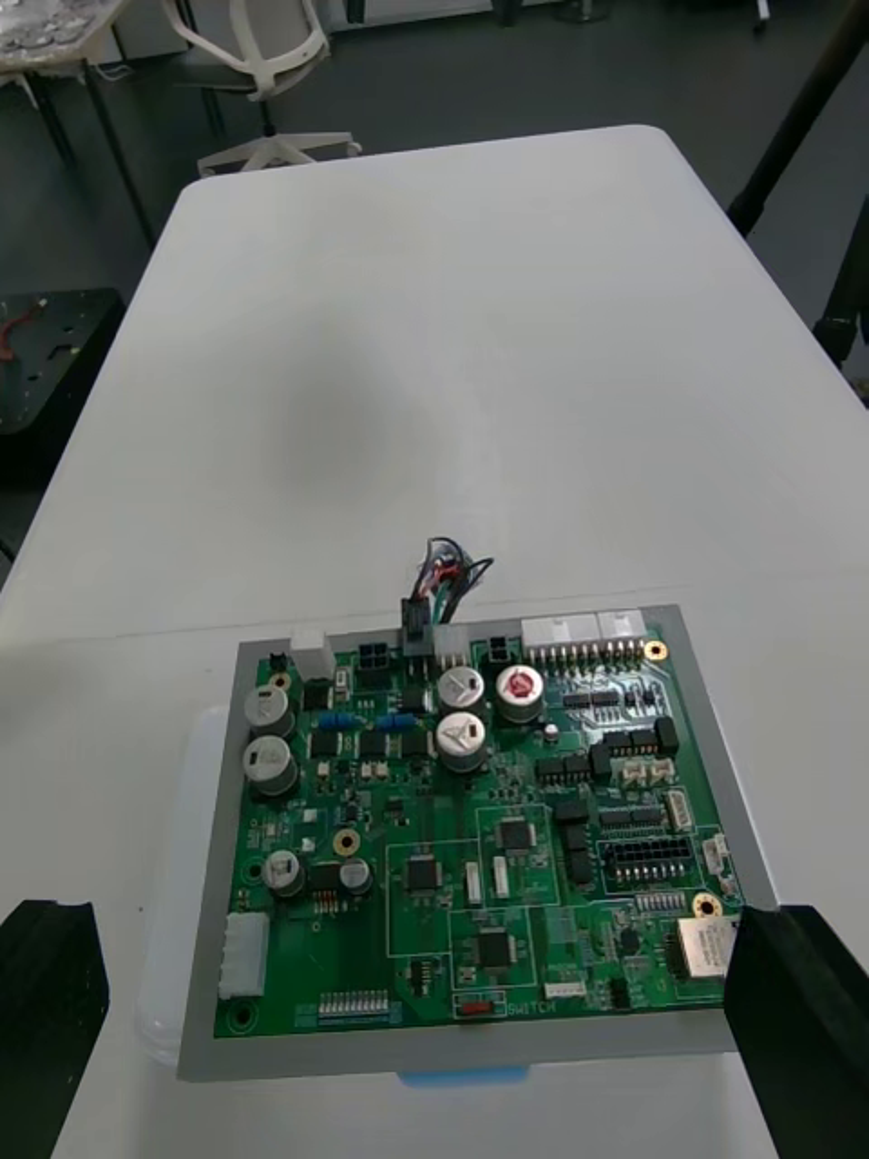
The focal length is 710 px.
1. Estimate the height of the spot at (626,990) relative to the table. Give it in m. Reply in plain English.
Relative to the table, the height of the spot at (626,990) is 0.140 m.
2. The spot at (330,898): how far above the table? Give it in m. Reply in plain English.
Relative to the table, the height of the spot at (330,898) is 0.140 m.
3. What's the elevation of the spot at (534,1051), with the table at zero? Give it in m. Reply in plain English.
The spot at (534,1051) is 0.137 m above the table.
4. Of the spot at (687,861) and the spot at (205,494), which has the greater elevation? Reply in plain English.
Of the spot at (687,861) and the spot at (205,494), the spot at (687,861) is higher.
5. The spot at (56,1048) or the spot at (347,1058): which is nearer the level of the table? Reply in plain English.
Of the spot at (56,1048) and the spot at (347,1058), the spot at (347,1058) is lower.
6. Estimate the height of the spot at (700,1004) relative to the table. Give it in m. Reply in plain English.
Relative to the table, the height of the spot at (700,1004) is 0.138 m.
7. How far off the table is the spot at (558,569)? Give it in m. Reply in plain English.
Relative to the table, the height of the spot at (558,569) is 0.000 m.
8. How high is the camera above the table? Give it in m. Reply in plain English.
The lens's height over the table is 0.390 m.
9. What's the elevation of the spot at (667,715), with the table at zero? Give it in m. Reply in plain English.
Measured up from the table, the spot at (667,715) is at 0.144 m.
